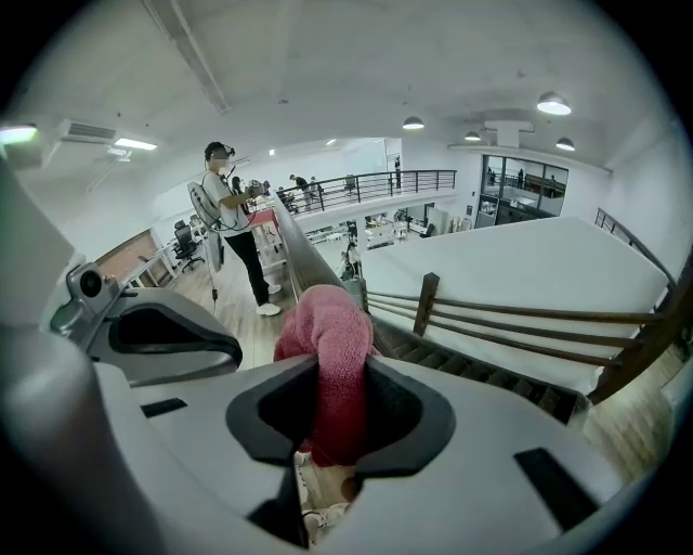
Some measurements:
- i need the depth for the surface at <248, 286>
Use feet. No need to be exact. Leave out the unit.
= 8
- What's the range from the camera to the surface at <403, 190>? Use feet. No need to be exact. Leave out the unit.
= 19
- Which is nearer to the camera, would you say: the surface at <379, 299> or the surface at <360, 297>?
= surface at <379, 299>
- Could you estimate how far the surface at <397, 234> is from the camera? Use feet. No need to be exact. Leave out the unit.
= 23
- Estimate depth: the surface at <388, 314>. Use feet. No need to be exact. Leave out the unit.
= 12
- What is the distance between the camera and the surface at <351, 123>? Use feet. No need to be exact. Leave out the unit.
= 12
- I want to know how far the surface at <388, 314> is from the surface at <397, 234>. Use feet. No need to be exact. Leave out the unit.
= 15
